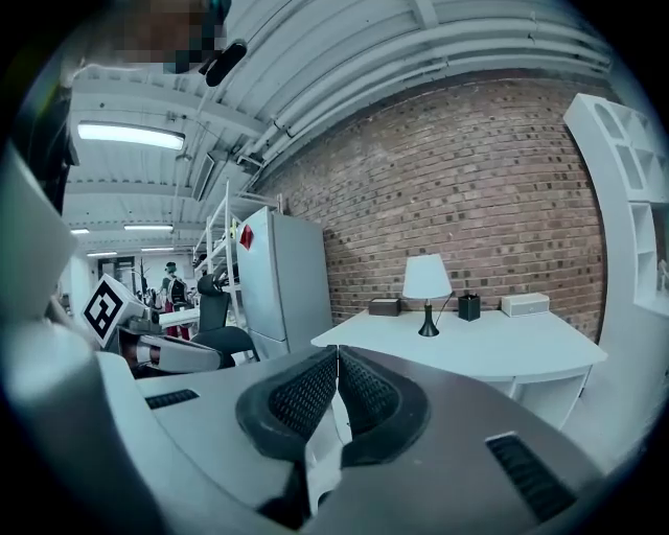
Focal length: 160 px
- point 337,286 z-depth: 1.38 metres.
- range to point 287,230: 1.03 metres.
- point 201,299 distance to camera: 1.21 metres.
